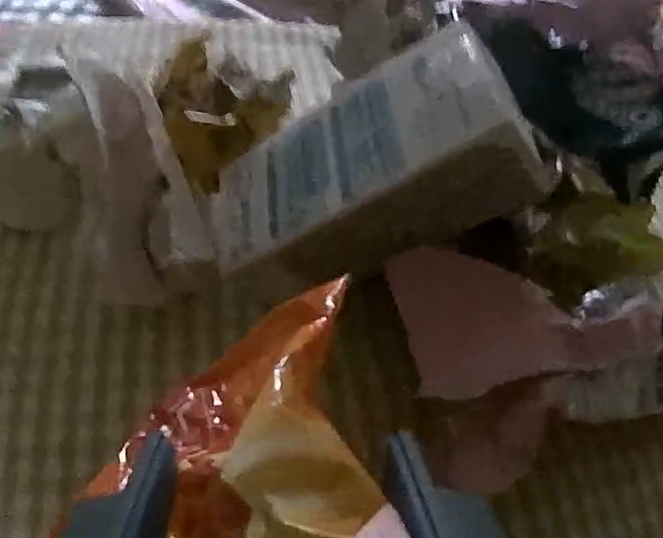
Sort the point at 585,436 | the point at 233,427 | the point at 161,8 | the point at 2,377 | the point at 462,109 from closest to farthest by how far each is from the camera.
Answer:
the point at 233,427, the point at 462,109, the point at 2,377, the point at 585,436, the point at 161,8

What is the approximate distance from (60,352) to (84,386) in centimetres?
1.7

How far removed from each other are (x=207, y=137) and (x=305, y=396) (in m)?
0.14

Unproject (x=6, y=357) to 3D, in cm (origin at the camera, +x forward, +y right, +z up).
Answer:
(18.6, -11.6, -3.1)

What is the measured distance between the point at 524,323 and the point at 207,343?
0.359 ft

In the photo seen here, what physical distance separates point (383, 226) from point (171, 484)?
0.346 feet

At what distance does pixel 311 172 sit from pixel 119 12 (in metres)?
1.11

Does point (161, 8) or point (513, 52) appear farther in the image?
point (161, 8)

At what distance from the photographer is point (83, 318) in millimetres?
203

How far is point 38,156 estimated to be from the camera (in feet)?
0.70

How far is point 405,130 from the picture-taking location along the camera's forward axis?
0.17 meters

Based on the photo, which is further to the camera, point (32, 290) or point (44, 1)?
point (44, 1)

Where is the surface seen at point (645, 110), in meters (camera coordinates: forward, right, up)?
(0.206, 0.126, 0.064)

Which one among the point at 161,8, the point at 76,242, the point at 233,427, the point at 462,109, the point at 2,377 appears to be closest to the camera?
the point at 233,427

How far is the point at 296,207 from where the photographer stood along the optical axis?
0.19m

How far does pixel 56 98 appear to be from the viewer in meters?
0.22

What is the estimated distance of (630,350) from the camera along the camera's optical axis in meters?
0.17

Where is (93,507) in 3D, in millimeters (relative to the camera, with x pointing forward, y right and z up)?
(85, -39, -39)

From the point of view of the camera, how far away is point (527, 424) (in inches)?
6.05

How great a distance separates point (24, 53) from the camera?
0.33m

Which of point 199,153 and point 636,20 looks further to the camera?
point 636,20

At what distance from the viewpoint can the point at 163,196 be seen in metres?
0.19

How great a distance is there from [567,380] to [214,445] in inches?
4.00
